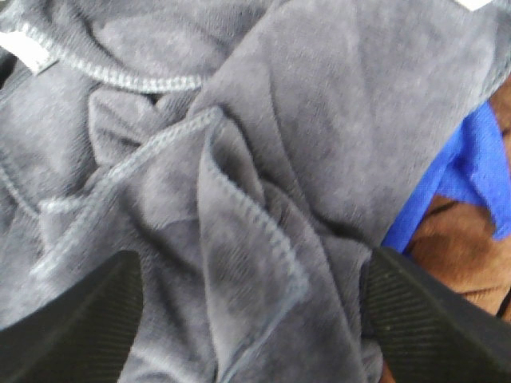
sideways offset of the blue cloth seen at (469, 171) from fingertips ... 95 mm to the right
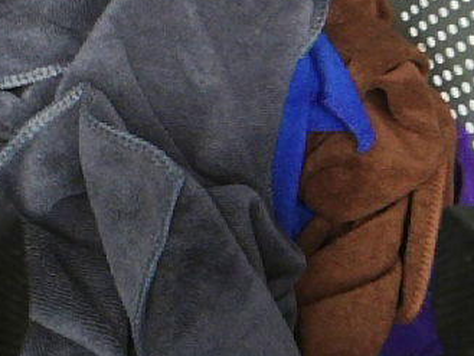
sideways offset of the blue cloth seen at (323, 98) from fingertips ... 48 mm to the right
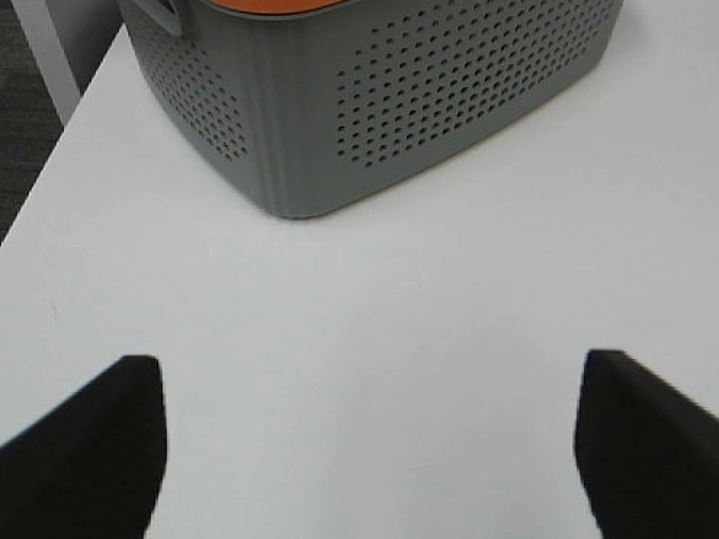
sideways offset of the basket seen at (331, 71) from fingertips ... 16 mm to the left
